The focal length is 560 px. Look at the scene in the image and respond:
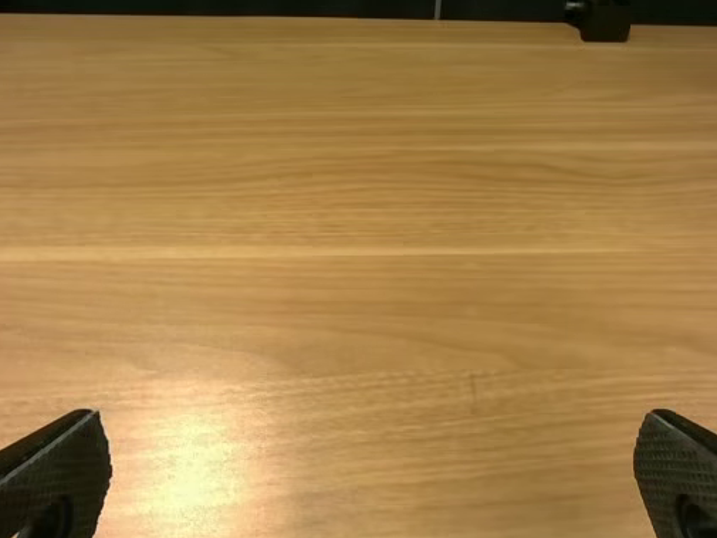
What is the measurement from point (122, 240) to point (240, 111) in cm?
15.6

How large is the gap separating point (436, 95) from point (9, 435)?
36.6 centimetres

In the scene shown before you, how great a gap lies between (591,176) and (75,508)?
0.37m

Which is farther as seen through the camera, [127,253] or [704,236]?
[704,236]

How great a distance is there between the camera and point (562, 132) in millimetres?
411

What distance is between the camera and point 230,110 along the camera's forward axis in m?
0.42

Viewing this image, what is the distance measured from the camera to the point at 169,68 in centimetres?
46.8

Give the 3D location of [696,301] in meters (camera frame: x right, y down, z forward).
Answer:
(0.179, 0.017, 0.291)

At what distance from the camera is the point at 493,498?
213 mm

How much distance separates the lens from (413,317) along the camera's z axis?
278 mm

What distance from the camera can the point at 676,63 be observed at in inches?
20.08

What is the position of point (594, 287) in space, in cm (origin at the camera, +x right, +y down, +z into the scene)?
(12.6, 1.0, 29.6)

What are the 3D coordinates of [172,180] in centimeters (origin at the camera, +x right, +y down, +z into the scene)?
(-11.9, -5.6, 35.4)

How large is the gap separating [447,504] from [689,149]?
332 mm

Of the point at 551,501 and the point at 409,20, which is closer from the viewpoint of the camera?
the point at 551,501

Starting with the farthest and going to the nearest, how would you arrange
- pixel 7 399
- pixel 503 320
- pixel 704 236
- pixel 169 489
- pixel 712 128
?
pixel 712 128 > pixel 704 236 > pixel 503 320 > pixel 7 399 > pixel 169 489

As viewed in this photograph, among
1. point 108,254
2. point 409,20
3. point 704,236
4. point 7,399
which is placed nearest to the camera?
point 7,399

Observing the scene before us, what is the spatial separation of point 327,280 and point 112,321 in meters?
0.11

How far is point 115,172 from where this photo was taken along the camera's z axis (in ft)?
1.18

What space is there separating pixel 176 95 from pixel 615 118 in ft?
1.14

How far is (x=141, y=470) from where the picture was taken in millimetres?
217

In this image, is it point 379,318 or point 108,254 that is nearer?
point 379,318

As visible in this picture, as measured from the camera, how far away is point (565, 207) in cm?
34.6
